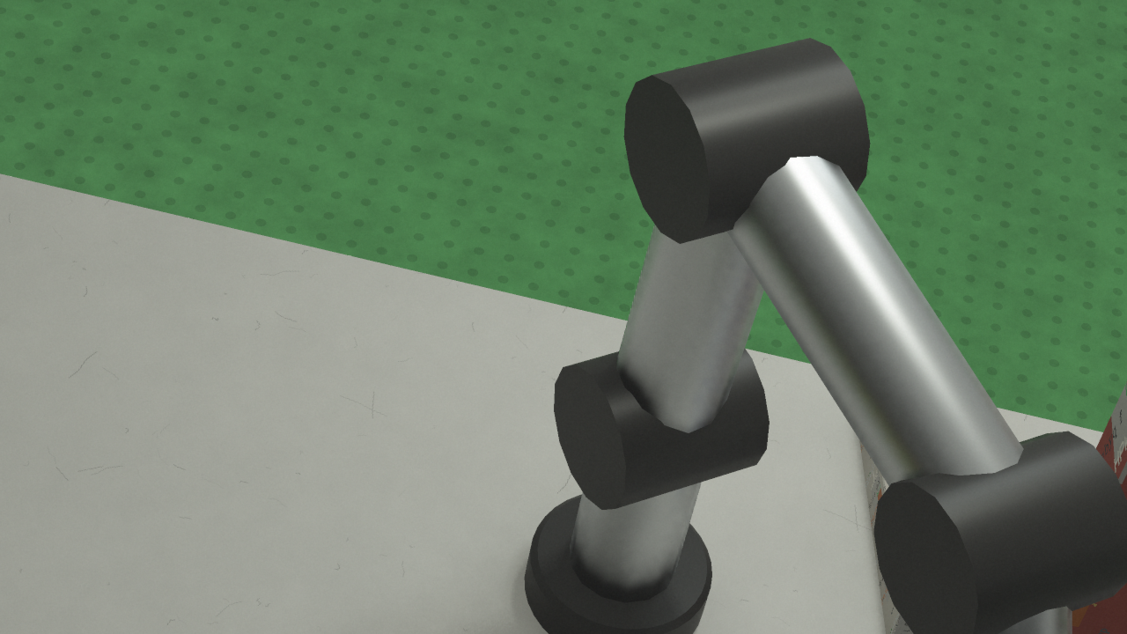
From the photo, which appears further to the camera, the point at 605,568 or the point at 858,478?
the point at 858,478

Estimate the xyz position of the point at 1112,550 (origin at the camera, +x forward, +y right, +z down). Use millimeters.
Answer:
(1231, 265, 113)

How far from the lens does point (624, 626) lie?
1537mm

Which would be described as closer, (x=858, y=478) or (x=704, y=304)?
(x=704, y=304)

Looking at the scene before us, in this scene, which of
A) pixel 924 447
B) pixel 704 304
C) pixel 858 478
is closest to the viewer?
pixel 924 447

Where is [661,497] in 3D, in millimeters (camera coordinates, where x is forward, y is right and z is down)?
(1476, 57, 104)

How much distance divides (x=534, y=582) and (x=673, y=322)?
0.260 m

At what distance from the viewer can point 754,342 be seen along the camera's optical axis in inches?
112.85

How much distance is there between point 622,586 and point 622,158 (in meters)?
1.544

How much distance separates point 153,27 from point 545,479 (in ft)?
5.163

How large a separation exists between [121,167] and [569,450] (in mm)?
1533

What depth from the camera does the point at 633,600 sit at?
1549 mm

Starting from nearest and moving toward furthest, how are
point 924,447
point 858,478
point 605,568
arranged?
1. point 924,447
2. point 605,568
3. point 858,478

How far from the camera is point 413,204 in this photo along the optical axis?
293.7 cm

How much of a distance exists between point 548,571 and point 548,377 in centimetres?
19.3

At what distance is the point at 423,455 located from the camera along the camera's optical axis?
1.650 meters

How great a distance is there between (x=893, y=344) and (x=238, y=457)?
0.537 meters

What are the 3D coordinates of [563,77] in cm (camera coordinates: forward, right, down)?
(312.5, -0.1, -29.4)

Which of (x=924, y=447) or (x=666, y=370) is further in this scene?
(x=666, y=370)

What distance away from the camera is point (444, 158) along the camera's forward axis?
299.7 cm

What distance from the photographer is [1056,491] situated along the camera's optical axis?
4.015ft

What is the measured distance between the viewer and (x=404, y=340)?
1716mm

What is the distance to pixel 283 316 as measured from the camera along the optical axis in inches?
67.50
